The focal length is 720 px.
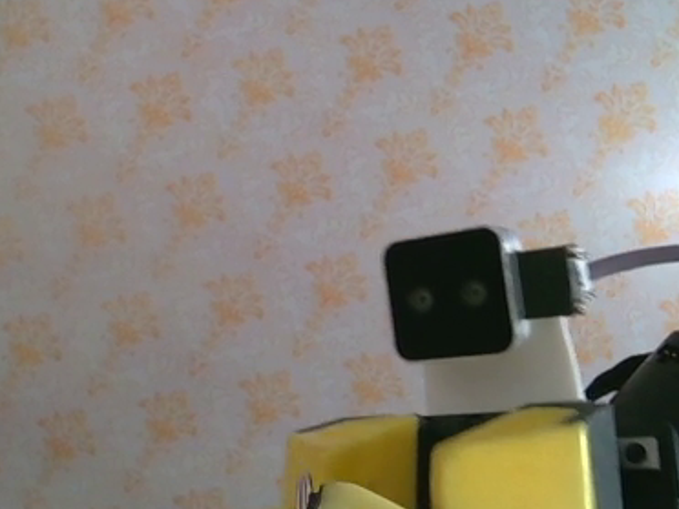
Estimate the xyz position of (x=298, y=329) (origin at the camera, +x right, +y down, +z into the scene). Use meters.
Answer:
(-0.037, 0.066, 0.636)

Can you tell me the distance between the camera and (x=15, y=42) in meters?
0.618

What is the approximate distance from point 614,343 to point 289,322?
28.6 centimetres

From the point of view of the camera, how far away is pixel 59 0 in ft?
2.025

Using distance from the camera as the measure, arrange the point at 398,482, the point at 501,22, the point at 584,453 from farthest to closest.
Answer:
the point at 501,22 → the point at 398,482 → the point at 584,453

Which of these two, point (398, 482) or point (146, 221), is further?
point (146, 221)

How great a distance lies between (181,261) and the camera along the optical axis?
63.1cm

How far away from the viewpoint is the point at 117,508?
2.097ft

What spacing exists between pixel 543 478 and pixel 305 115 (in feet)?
1.710

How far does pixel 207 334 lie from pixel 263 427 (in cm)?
9.8

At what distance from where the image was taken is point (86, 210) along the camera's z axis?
62.7 centimetres

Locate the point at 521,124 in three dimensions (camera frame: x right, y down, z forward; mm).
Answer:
(155, -111, 628)

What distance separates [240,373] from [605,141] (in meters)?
0.376

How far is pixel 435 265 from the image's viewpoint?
0.776ft

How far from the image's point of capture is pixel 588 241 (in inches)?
24.98

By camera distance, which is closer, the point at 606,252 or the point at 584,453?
the point at 584,453

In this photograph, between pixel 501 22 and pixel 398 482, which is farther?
pixel 501 22

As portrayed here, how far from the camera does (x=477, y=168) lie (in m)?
0.630

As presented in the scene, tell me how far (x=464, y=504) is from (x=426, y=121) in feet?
1.703

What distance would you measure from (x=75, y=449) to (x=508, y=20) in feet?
1.764

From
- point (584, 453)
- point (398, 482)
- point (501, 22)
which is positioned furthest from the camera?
point (501, 22)

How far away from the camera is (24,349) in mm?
632

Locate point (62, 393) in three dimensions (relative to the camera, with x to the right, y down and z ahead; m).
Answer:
(-0.251, 0.126, 0.634)
